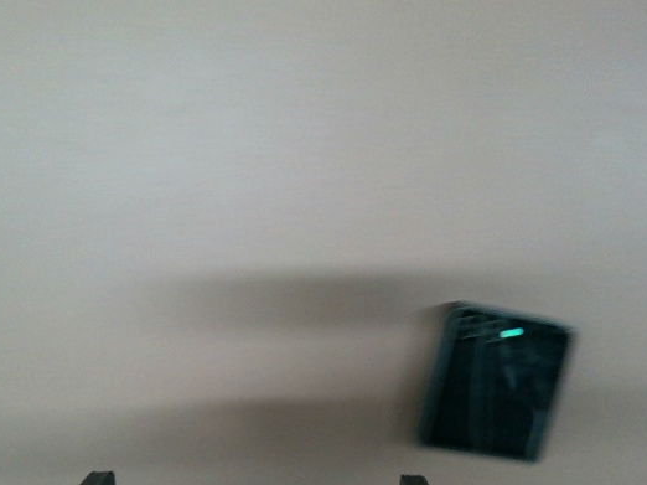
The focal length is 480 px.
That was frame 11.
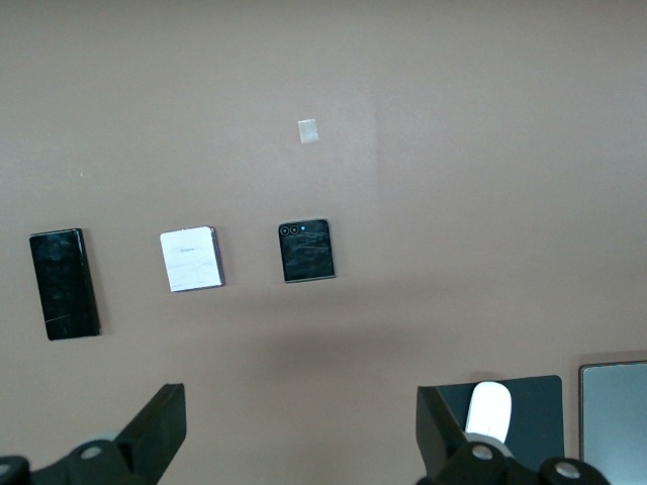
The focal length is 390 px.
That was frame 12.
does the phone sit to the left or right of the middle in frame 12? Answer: left
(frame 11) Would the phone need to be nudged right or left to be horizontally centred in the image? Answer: left
